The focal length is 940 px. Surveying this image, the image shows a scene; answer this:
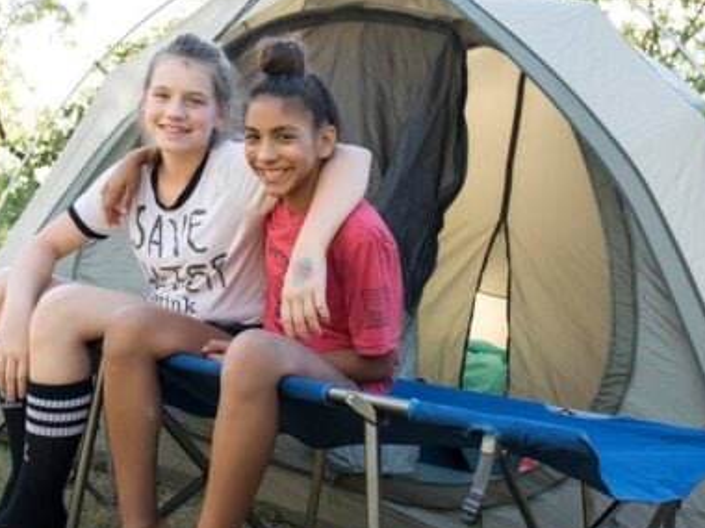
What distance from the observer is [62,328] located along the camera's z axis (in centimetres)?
175

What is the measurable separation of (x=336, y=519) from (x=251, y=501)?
2.80 feet

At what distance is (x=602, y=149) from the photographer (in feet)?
6.43

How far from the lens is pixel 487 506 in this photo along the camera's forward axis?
2155 millimetres

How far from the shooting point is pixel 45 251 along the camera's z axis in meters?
1.94

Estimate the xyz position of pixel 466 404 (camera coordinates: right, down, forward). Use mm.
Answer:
(230, 281, 1918)

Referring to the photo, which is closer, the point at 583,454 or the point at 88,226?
the point at 583,454

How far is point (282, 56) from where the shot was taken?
1.73 m

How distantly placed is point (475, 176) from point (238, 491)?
1.87 m

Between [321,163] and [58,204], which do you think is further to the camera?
[58,204]

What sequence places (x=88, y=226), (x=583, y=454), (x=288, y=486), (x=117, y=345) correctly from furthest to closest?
1. (x=288, y=486)
2. (x=88, y=226)
3. (x=117, y=345)
4. (x=583, y=454)

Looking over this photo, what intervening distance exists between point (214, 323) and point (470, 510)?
0.82 meters

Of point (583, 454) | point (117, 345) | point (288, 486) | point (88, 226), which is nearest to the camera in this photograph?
point (583, 454)

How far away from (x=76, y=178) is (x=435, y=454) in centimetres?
122

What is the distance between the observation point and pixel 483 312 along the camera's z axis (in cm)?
320

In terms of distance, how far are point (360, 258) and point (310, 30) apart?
50.2 inches

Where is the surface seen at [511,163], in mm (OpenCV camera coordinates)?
(527, -333, 3102)

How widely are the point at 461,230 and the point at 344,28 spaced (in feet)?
2.78

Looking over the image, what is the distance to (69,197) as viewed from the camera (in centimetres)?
258

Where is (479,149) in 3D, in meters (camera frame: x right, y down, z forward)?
(0.43, -0.39, 3.15)

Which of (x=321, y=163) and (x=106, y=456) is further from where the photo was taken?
(x=106, y=456)

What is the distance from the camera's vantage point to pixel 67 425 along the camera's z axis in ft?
5.87

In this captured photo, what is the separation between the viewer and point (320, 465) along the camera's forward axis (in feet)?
7.25
